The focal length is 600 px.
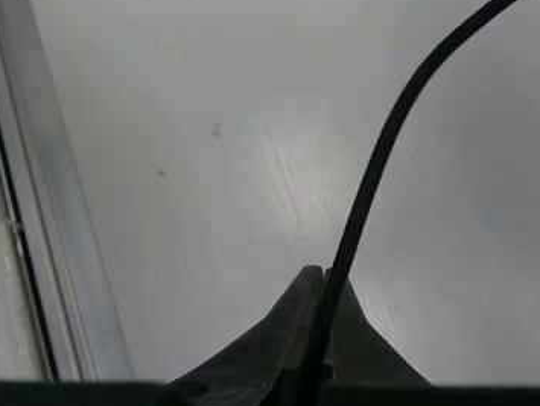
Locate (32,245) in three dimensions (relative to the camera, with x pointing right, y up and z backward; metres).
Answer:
(-0.132, -0.024, -0.352)

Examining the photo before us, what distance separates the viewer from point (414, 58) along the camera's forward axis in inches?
14.08

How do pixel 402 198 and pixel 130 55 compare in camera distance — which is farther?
pixel 130 55

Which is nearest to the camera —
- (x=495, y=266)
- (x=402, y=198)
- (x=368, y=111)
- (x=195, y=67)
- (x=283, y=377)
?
(x=283, y=377)

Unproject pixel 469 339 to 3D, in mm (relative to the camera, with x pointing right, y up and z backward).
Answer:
(102, -70, -296)

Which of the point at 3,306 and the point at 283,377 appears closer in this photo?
the point at 283,377

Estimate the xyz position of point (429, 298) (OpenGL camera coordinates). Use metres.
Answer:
(0.084, -0.050, -0.306)

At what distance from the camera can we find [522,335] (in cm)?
29.3

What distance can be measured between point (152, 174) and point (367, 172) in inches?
4.82

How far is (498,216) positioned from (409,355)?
0.09 m

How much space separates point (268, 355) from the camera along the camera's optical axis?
0.294ft

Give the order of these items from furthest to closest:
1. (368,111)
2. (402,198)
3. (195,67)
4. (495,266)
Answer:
(195,67), (368,111), (402,198), (495,266)

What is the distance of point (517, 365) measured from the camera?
28.8cm

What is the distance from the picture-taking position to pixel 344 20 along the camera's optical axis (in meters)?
0.37

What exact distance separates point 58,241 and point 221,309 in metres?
0.10

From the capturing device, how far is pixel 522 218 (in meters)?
0.31

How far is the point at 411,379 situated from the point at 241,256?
251 millimetres

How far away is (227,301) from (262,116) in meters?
0.11

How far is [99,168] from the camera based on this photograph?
0.36 m

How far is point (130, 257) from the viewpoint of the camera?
0.34m

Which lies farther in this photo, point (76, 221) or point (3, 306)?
point (76, 221)

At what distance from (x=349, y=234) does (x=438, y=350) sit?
0.08m

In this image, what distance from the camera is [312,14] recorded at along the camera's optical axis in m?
0.38
